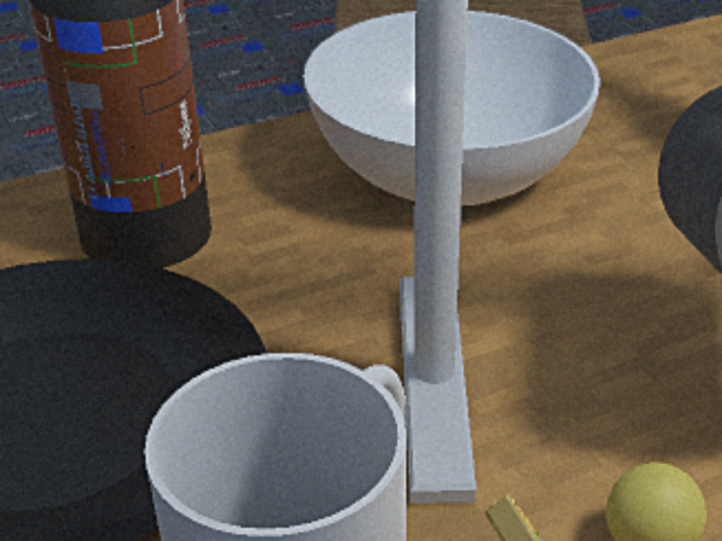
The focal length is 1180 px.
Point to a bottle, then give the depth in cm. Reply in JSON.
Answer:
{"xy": [107, 3], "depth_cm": 58.9}

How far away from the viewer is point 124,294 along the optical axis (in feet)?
2.12

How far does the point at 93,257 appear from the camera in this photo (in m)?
0.69

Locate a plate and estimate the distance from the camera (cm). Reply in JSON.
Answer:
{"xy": [25, 400], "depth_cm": 59.2}

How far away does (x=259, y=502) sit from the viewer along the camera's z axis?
494 millimetres

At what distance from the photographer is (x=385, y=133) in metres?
0.79

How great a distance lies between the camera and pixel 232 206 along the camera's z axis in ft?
2.41

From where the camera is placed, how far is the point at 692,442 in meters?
0.56

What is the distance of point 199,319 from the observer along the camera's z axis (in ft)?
2.05
